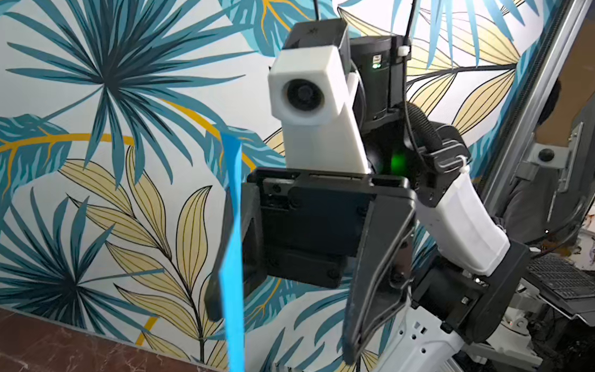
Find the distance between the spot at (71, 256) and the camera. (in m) about 0.691m
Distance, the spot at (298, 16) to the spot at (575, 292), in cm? about 69.3cm
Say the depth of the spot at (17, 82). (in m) about 0.611m
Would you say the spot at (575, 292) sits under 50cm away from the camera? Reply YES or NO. NO
